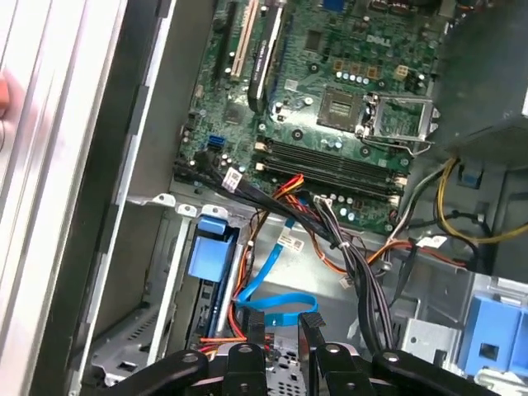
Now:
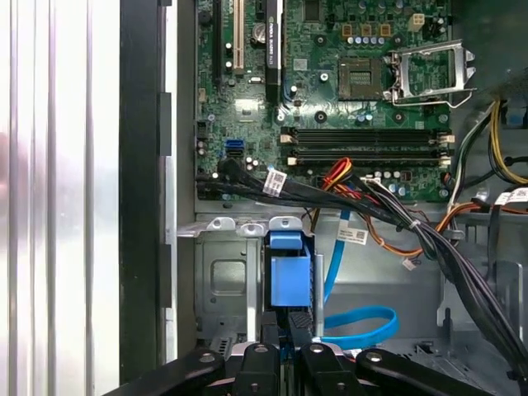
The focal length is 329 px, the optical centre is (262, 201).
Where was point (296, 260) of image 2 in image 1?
[217, 243]
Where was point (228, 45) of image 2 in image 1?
[231, 54]
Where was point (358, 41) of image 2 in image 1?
[345, 77]
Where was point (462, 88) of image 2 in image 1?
[423, 140]
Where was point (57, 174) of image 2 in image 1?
[60, 129]
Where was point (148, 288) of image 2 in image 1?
[91, 233]
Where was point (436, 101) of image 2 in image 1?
[399, 145]
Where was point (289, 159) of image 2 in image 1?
[258, 164]
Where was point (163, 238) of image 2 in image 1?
[115, 198]
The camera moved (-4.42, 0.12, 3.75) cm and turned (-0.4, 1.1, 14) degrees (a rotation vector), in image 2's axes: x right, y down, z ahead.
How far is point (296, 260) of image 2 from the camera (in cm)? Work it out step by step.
Same point in image 1: (217, 243)
Lens distortion: small
Corrected for the turn = (217, 243) rotated by (0.4, -1.1, -14) degrees = (222, 251)
Parallax in x = 222 - 296 = -74 px
Pixels from centre = 222 - 262 = -40 px
Depth = (focal length * move right - pixels from centre * move ahead) / parallax = (329 * (-4.42) - (-40) * 3.75) / (-74) = (-1454.18 - (-150)) / (-74) = -1304.18 / (-74) = 17.6 cm
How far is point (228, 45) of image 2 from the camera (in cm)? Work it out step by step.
Same point in image 1: (231, 54)
Lens distortion: small
Corrected for the turn = (231, 54) rotated by (0.4, -1.1, -14) degrees = (189, 64)
Parallax in x = 189 - 228 = -39 px
Pixels from centre = 189 - 262 = -73 px
Depth = (focal length * move right - pixels from centre * move ahead) / parallax = (329 * (-4.42) - (-73) * 3.75) / (-39) = (-1454.18 - (-273.75)) / (-39) = -1180.43 / (-39) = 30.3 cm
